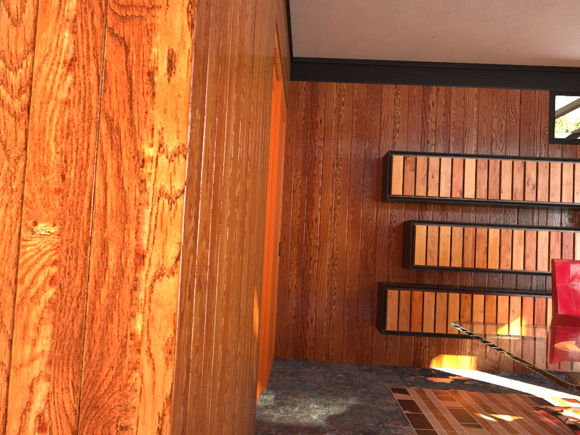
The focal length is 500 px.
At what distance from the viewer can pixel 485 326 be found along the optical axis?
7.50ft

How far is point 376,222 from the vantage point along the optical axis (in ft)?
13.9

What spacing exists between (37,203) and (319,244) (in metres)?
3.50

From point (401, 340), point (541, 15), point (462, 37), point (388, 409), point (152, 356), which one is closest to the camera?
point (152, 356)

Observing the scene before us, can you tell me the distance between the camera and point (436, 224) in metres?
3.95

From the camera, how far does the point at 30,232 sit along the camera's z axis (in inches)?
32.8

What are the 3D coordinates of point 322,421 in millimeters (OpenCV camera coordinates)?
(180, 1124, 2773)

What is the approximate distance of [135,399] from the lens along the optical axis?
81 cm

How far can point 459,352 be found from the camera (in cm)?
417

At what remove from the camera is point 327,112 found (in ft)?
14.2

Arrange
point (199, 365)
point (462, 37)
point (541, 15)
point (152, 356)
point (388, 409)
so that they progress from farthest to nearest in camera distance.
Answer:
point (462, 37) → point (541, 15) → point (388, 409) → point (199, 365) → point (152, 356)

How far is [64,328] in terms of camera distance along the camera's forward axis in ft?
2.70

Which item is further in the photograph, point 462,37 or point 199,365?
point 462,37

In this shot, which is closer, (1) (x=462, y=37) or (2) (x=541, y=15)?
(2) (x=541, y=15)

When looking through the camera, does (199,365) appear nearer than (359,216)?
Yes

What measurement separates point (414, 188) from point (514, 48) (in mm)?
1342

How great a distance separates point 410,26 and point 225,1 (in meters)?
2.86

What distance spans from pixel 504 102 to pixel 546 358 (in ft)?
10.4

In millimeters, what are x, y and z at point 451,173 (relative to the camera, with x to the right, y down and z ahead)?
(1272, -351, 3966)

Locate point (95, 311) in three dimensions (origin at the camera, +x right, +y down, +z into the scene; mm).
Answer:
(-319, 155, 825)

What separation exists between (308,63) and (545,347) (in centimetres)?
319

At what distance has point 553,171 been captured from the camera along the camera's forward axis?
12.8 ft

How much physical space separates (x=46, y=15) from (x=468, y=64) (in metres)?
4.05
